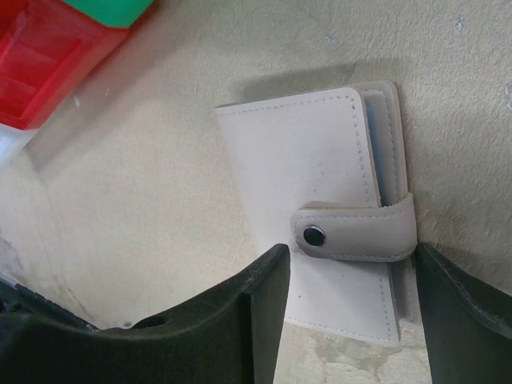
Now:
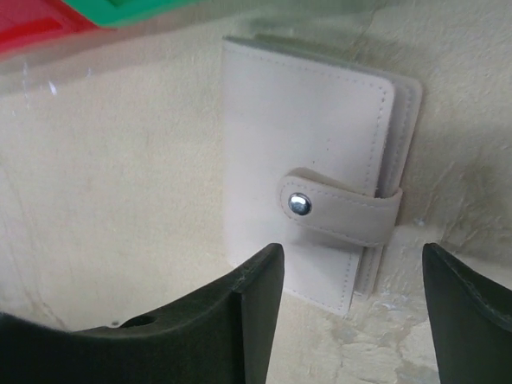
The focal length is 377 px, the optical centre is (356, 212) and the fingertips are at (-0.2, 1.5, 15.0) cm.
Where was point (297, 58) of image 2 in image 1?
[272, 99]
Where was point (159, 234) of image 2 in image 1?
[166, 241]
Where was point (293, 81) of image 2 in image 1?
[275, 120]
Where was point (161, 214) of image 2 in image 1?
[167, 224]
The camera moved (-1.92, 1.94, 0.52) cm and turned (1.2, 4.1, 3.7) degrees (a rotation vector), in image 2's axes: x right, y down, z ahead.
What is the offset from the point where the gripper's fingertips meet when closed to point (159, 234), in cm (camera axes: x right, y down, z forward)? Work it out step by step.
In image 1: (166, 241)
Lens distortion: small
With the camera's turn undone = (166, 241) rotated by (-1.2, -4.1, -3.7) degrees = (133, 264)
Shift in y = 264 - 234 = 30 px
Pixels from centre = 264 - 212 = 52 px
Depth = (focal length * move down - pixels from centre * move ahead) / shift = (377 * 1.94 - 52 * 0.52) / 30 = (731.38 - 27.04) / 30 = 704.34 / 30 = 23.5 cm
Right of the camera = (x - centre x) * depth / focal length = (159 - 356) * 23.5 / 377 = -12.3 cm
Down from the camera = (y - centre y) * depth / focal length = (234 - 212) * 23.5 / 377 = 1.4 cm
Offset = (right, down, depth) - fingertips = (-12.3, 1.4, 23.5) - (-0.2, 1.5, 15.0) = (-12.1, -0.1, 8.5) cm
Would closing now pinch that exact spot? no
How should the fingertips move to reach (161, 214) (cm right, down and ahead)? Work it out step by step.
In image 1: (167, 224)
Lens distortion: small
With the camera's turn undone = (167, 224) rotated by (-1.2, -4.1, -3.7) degrees = (133, 246)
Shift in y = 246 - 214 = 32 px
Pixels from centre = 246 - 212 = 34 px
Depth = (focal length * move down - pixels from centre * move ahead) / shift = (377 * 1.94 - 34 * 0.52) / 32 = (731.38 - 17.68) / 32 = 713.7 / 32 = 22.3 cm
Right of the camera ~ -11.7 cm
Down from the camera ~ 0.2 cm
Offset = (right, down, depth) - fingertips = (-11.7, 0.2, 22.3) - (-0.2, 1.5, 15.0) = (-11.5, -1.3, 7.3) cm
Would closing now pinch that exact spot? no
